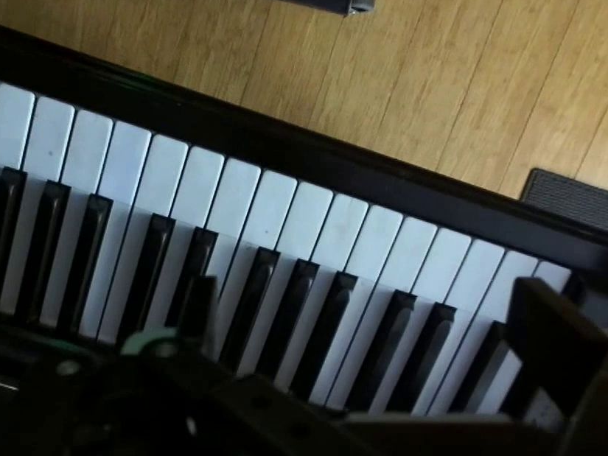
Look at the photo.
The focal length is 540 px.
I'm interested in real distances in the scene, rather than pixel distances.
What is the direct line distance between point (340, 91) and point (490, 325)?
Answer: about 81.9 cm
Depth comparison between point (403, 356) and point (189, 37): which is farther?
Answer: point (189, 37)
How far is point (385, 108) from where the picture was taken?
Answer: about 113.0 cm
